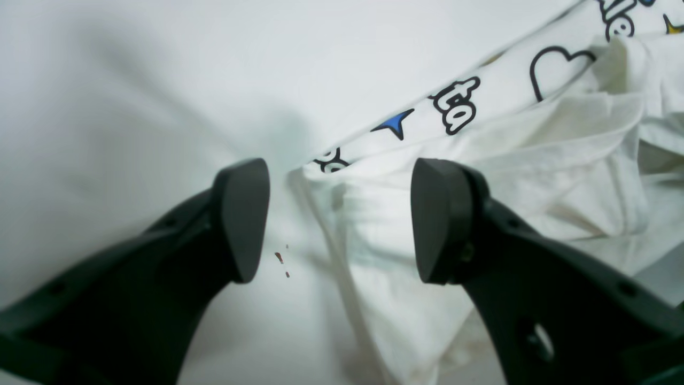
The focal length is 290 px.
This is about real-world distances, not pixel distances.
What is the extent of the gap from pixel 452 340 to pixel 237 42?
26.9cm

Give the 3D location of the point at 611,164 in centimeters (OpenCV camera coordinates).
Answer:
(17.9, -2.1, 19.4)

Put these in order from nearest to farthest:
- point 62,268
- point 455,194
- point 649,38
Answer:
1. point 455,194
2. point 649,38
3. point 62,268

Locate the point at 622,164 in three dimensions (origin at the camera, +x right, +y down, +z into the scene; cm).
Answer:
(18.7, -2.1, 19.4)

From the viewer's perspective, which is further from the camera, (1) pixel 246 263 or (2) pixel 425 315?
(2) pixel 425 315

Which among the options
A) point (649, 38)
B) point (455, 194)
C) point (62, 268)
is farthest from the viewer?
point (62, 268)

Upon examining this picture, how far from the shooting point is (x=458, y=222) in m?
0.077

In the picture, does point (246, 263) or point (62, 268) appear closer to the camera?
point (246, 263)

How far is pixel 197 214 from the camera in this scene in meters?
0.079

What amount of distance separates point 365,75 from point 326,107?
35mm

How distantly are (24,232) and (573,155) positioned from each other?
1.415 feet

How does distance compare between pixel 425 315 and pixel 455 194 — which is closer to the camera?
pixel 455 194

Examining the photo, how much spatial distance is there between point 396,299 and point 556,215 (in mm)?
126

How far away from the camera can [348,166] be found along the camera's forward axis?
8.29 inches

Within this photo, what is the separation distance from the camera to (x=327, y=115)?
0.685 feet

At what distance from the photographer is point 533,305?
0.065 m

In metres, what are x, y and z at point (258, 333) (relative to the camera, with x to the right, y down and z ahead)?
(-0.073, 0.113, 0.238)

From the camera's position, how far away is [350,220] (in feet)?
0.708

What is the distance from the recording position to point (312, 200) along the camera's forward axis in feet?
0.719

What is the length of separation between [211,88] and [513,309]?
0.227m

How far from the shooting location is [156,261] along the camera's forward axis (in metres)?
0.065

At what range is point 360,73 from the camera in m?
0.202

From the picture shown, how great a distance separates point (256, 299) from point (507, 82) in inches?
9.69
